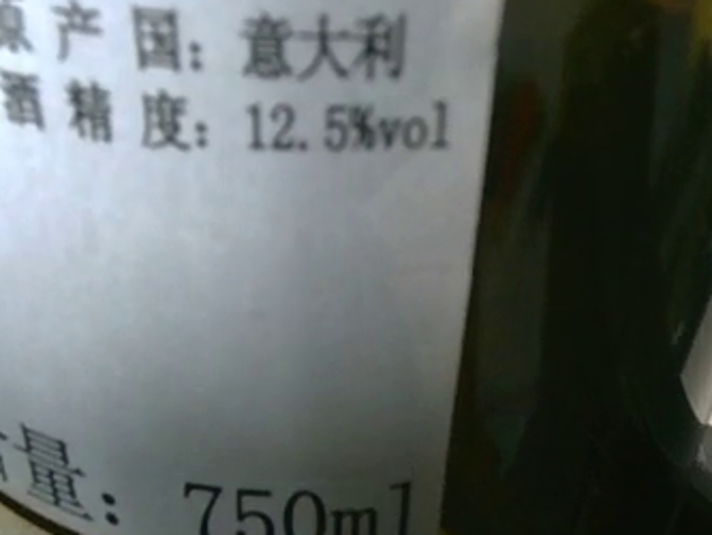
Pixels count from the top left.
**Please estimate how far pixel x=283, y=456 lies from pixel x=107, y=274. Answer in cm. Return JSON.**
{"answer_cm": 1.6}

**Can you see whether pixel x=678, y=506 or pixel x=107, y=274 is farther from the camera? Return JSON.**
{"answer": "pixel x=678, y=506"}

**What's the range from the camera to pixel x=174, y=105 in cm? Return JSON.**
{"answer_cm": 4.9}

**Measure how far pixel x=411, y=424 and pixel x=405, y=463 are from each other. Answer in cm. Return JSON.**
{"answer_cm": 0.3}

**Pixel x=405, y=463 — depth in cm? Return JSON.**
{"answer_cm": 6.3}

